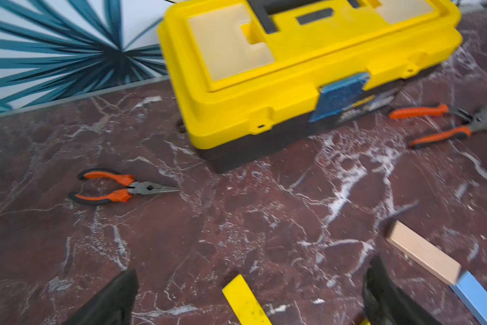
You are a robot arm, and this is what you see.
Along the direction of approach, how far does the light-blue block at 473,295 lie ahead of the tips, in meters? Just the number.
0.122
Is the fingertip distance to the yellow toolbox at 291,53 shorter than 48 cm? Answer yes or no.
Yes
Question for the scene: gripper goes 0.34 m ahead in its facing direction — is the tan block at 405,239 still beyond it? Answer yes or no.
No
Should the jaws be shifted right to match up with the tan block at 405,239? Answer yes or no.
Yes
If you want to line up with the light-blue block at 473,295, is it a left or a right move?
right
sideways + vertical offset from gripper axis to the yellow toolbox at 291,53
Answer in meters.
0.045 right, 0.061 up
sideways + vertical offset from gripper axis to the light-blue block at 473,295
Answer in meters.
0.292 right, 0.206 down
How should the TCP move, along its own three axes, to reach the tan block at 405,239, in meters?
0.221 right, 0.166 down, 0.172 forward
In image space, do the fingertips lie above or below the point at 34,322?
Above
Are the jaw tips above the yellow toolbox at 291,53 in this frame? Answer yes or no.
No
